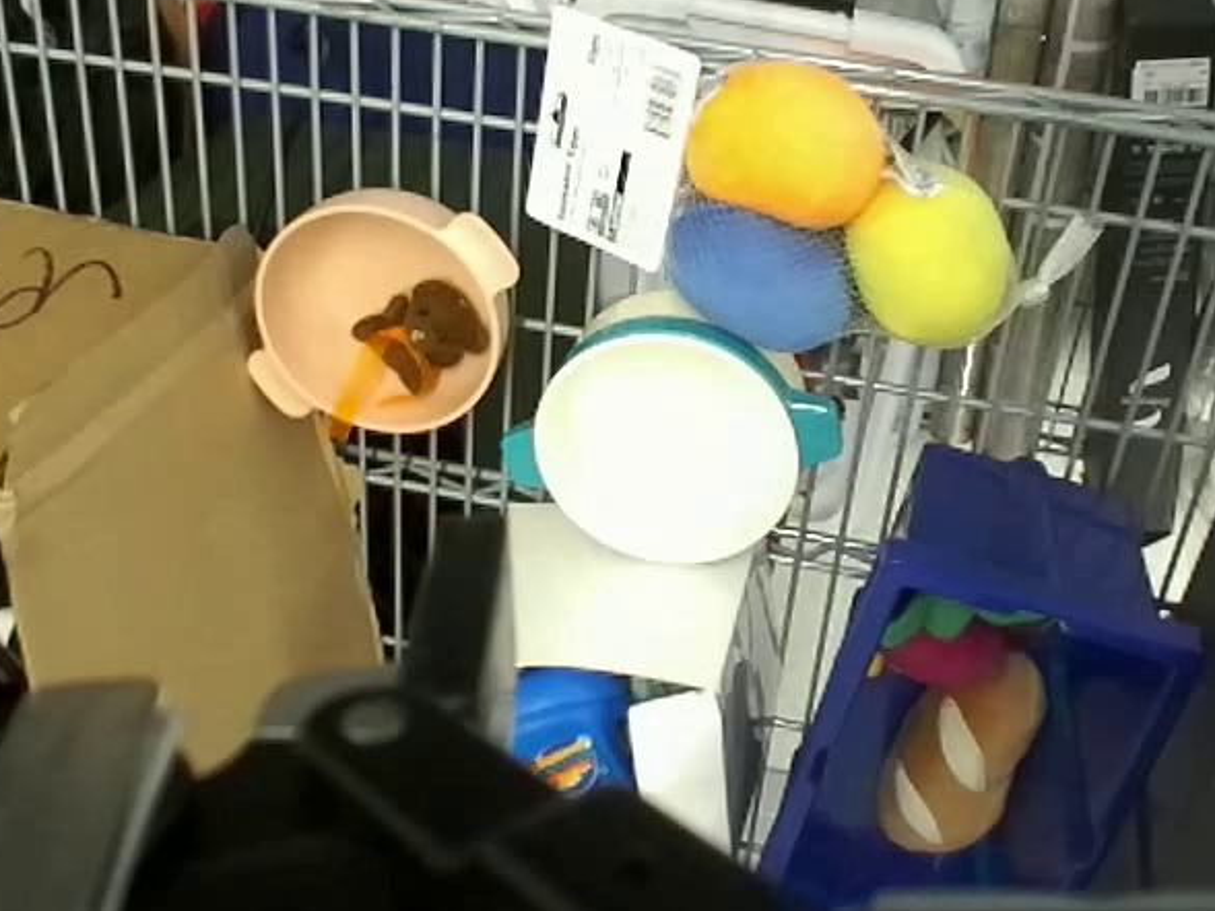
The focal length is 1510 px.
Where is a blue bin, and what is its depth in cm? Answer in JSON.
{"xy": [1015, 543], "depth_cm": 65.2}
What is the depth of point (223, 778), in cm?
11.5
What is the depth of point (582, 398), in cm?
68.6
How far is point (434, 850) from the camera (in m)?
0.10
